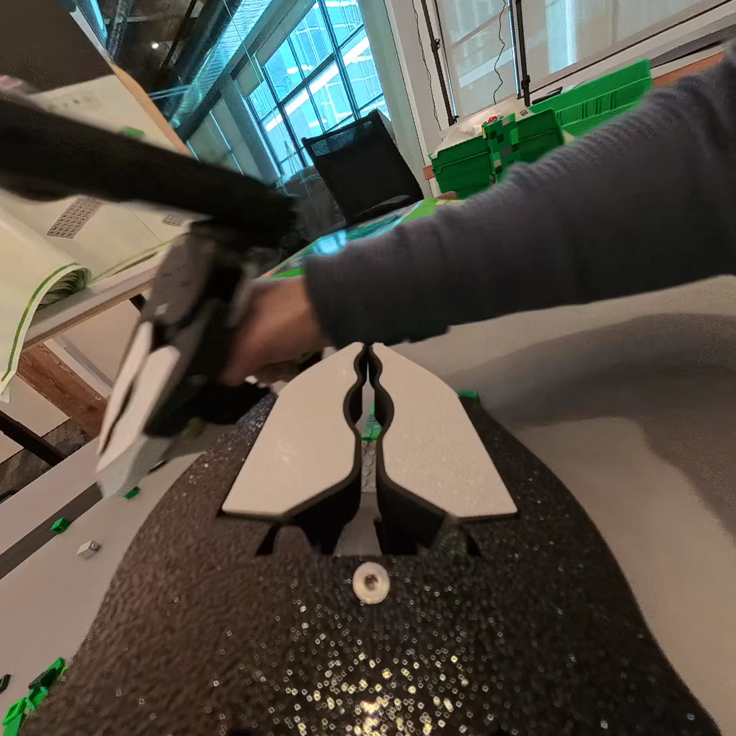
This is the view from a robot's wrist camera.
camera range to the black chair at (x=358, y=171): 1.3 metres.
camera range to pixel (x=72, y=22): 0.3 metres.
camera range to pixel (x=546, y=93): 3.0 metres.
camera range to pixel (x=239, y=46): 4.1 metres.
